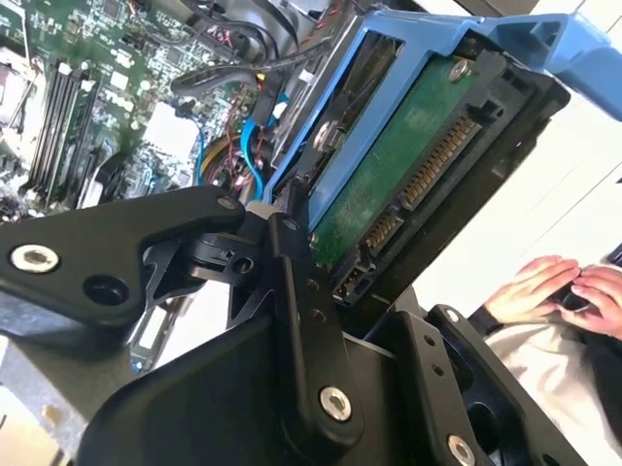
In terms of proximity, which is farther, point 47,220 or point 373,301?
point 373,301

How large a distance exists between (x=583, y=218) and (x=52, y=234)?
0.622 metres

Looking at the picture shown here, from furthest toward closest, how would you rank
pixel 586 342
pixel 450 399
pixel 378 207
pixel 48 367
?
pixel 586 342 > pixel 378 207 > pixel 450 399 > pixel 48 367

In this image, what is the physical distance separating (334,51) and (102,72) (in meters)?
0.244

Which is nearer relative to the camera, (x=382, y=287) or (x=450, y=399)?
(x=450, y=399)

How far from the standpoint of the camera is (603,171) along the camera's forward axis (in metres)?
0.417

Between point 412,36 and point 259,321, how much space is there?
10.7 cm

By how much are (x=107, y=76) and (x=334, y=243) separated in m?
0.332

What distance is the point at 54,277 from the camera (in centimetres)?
6.3

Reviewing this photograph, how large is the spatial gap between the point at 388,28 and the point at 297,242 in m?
0.102

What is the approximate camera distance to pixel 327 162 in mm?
162

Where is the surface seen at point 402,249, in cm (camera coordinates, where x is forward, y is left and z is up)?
(10.6, -2.6, -0.5)

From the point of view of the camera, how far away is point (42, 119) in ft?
1.200

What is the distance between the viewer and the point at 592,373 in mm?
674

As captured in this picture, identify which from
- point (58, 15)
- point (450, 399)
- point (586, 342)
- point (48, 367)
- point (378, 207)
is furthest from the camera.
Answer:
point (586, 342)

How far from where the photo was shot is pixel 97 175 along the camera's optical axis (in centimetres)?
33.2

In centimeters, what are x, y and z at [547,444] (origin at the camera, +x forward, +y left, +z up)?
(8.4, -5.3, -4.7)

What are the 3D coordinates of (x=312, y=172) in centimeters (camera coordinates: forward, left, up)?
(17.0, -0.1, 2.6)

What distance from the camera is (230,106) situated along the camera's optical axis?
1.197ft

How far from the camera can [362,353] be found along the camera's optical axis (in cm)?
9.2

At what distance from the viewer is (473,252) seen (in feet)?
1.551

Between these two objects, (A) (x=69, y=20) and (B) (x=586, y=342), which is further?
(B) (x=586, y=342)
